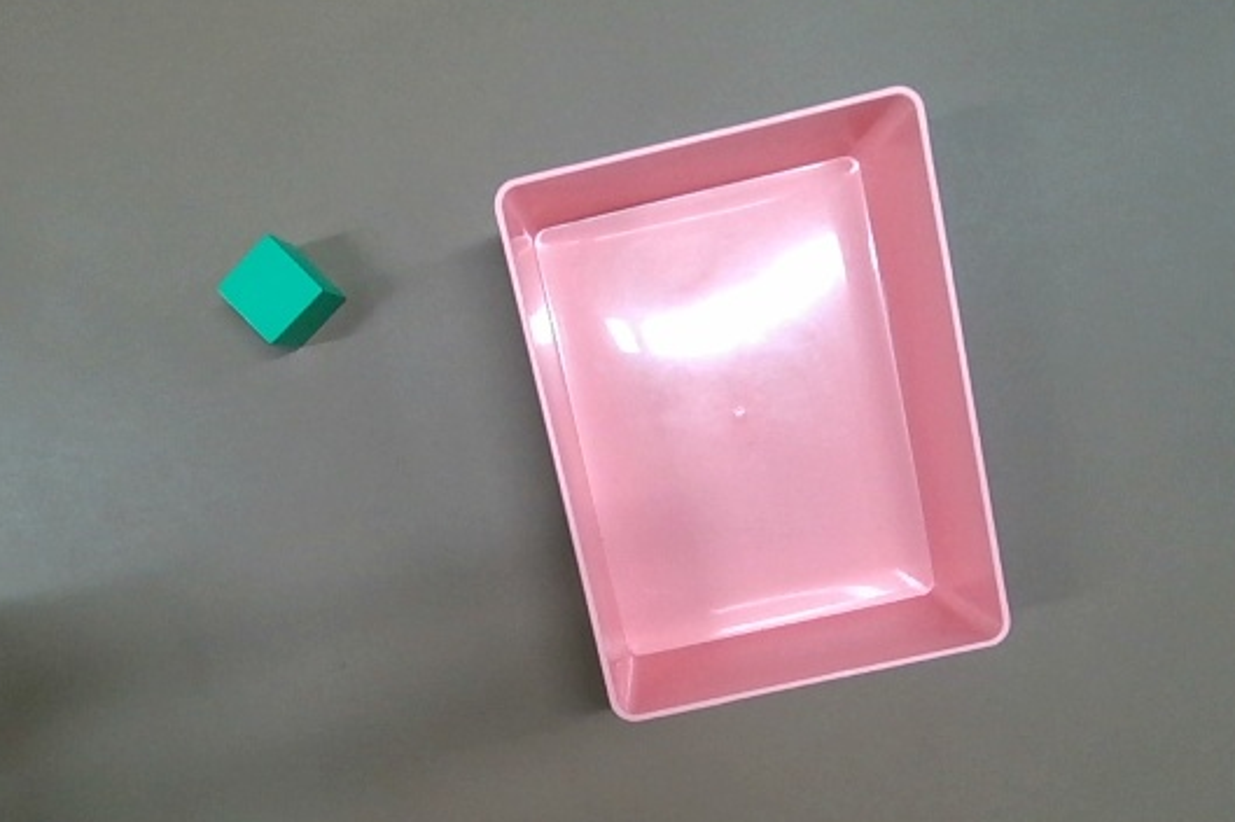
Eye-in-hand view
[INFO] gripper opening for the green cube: 6.0 cm
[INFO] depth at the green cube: 56.3 cm
